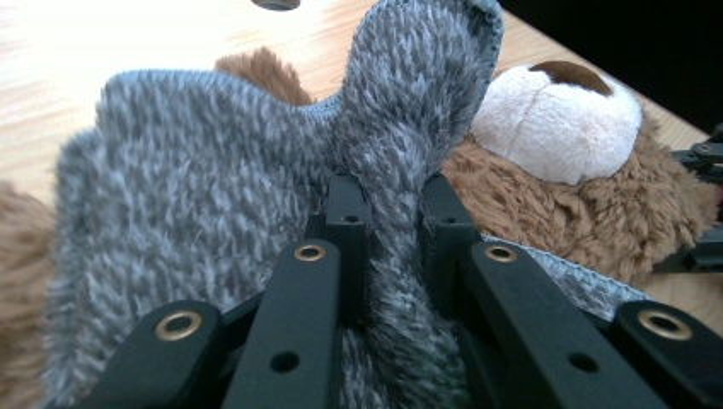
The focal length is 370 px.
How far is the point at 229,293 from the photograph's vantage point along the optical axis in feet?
0.317

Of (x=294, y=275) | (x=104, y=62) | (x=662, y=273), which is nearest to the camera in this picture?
(x=294, y=275)

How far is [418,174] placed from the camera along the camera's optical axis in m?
0.093

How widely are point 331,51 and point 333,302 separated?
12.13 inches

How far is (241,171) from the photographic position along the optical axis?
0.108m

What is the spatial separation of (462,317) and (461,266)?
0.036 feet

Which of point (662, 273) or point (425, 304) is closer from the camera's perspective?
point (425, 304)

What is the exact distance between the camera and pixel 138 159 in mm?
101

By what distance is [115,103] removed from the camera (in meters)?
0.103

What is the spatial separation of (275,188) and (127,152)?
0.134ft

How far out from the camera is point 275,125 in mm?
114

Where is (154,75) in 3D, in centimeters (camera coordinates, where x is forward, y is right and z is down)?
(10.6, -6.0, -3.7)

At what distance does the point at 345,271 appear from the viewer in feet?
0.266

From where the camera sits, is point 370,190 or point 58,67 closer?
point 370,190

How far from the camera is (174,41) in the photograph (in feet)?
0.975

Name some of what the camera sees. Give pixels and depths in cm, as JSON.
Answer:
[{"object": "grey knit", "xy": [212, 195], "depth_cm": 10.3}]

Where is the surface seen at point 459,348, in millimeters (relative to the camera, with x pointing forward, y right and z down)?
(79, 21, 31)

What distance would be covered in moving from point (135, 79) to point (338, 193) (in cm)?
6.8
